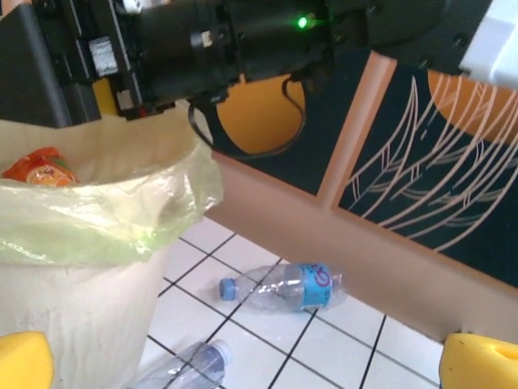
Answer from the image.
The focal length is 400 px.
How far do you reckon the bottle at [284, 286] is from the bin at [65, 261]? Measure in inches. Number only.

15.2

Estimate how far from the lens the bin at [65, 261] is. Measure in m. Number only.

0.248

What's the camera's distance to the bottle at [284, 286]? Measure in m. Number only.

0.584

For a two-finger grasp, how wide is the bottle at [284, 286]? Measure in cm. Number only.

7.0

